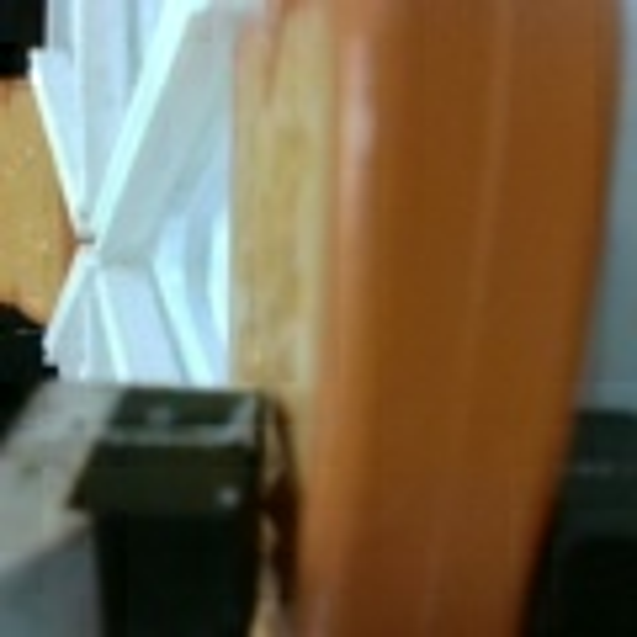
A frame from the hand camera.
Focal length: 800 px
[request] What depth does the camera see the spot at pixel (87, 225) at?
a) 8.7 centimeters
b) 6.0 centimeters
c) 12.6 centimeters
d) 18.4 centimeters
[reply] d) 18.4 centimeters
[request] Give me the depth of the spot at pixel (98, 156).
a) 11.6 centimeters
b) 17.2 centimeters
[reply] b) 17.2 centimeters
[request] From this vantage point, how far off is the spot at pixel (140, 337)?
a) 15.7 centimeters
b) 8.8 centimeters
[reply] a) 15.7 centimeters
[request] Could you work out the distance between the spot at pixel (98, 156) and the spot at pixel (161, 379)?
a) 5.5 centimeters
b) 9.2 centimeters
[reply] a) 5.5 centimeters
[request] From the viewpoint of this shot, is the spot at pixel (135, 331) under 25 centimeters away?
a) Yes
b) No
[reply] a) Yes
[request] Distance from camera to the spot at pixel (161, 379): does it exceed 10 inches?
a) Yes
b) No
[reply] b) No
